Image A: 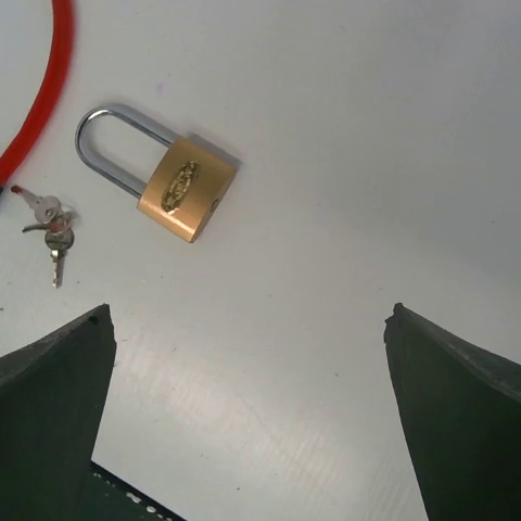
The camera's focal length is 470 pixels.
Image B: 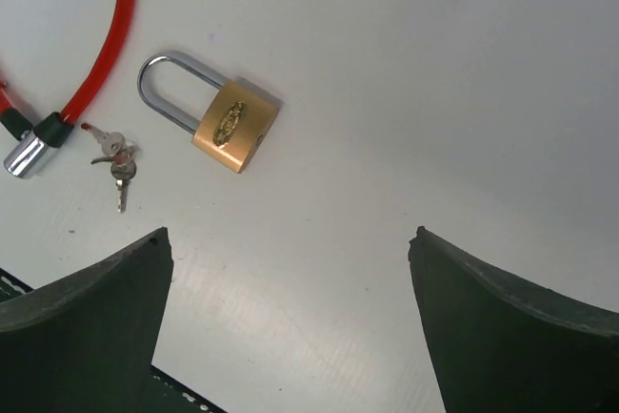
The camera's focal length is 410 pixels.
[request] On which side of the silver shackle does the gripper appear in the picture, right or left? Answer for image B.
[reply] Right.
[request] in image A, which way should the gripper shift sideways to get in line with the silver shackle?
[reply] Left.
